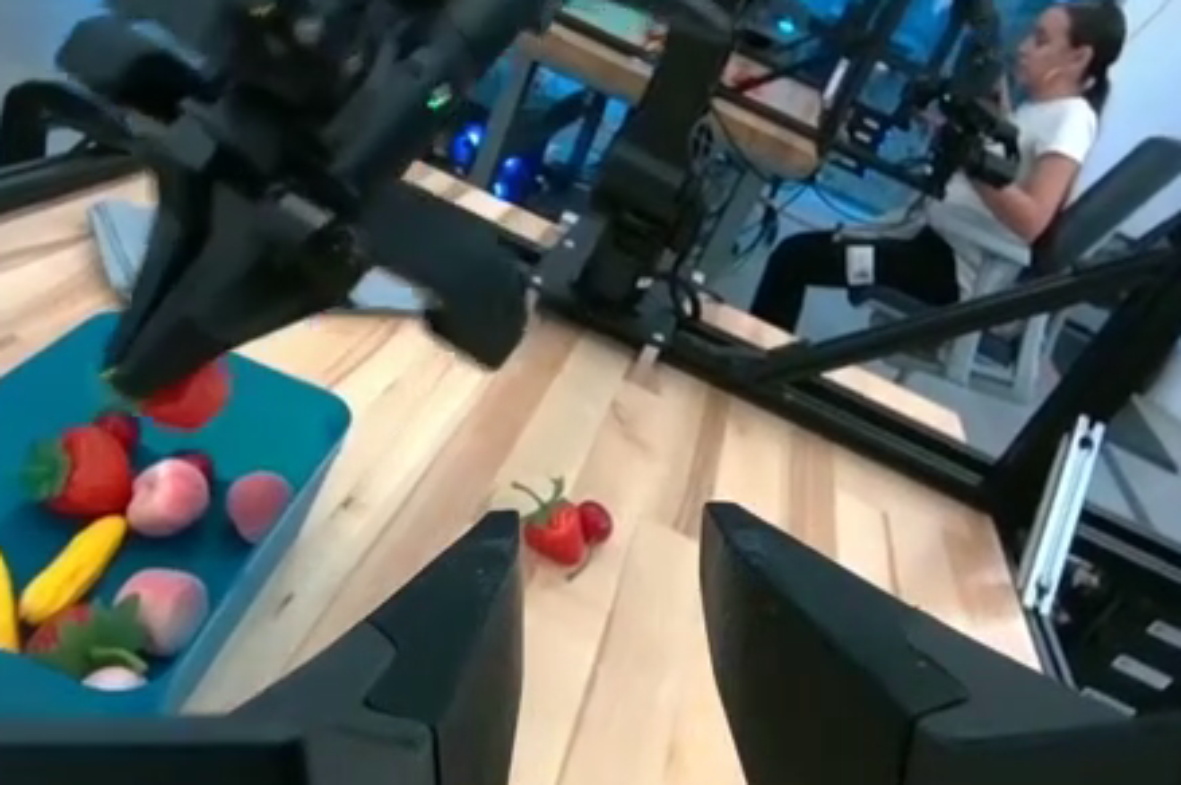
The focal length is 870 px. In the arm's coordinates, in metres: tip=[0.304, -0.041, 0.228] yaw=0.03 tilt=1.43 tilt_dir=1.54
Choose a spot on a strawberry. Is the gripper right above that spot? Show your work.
Strawberry: at (84, 469)
Where the gripper would land: below the image
Gap right in the image ≈ -0.130 m
Gap up in the image ≈ 0.218 m
Image right, in the arm's axes = (cos(yaw), sin(yaw)) = (cos(0.03), sin(0.03)) = (1.000, 0.030)
Image up, in the arm's axes = (-sin(yaw), cos(yaw)) = (-0.030, 1.000)
Move = gap right · image right + gap up · image up = -0.130 · (1.000, 0.030) + 0.218 · (-0.030, 1.000) = (-0.137, 0.214) m
New position = tip + move = (0.304, -0.041) + (-0.137, 0.214) = (0.167, 0.173) m
Distance to move = √((-0.137)² + 0.214²) = 0.254 m
Lined up (within 0.02 m)? 0.254 ≥ 0.02, so no
